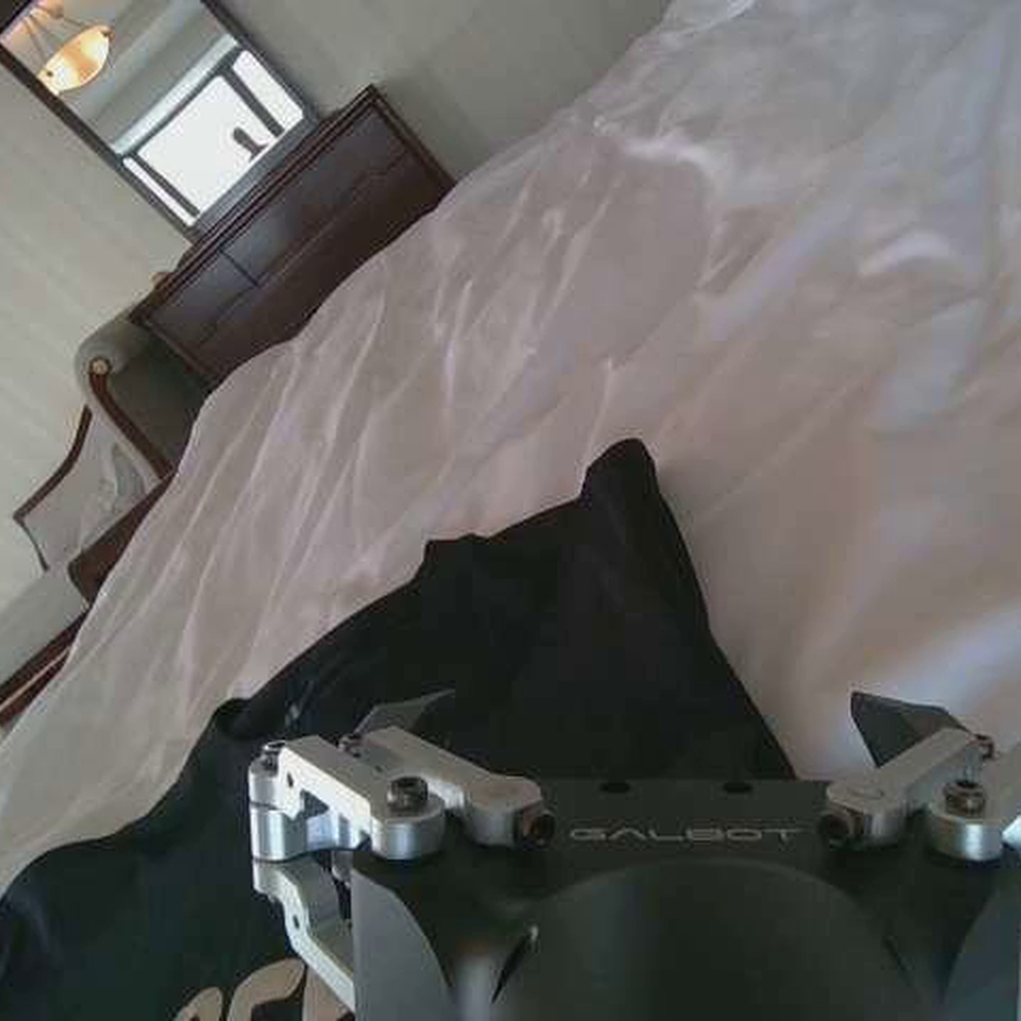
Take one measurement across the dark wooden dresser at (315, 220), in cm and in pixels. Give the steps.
Physical size ≈ 111.3 cm
Edges: (173, 350), (411, 134)
Apparent size = √((411 - 173)² + (350 - 134)²) = 321 px
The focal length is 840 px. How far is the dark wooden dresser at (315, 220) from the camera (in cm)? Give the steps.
Distance from the camera = focal length × physical size / apparent size = 840 × 111.3 / 321 = 291.3 cm
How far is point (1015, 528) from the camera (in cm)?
25.0
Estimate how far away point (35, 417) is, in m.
3.324
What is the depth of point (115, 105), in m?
2.902
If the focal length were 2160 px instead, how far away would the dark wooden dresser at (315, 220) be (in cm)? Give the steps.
Distance from the camera = focal length × physical size / apparent size = 2160 × 111.3 / 321 = 748.9 cm
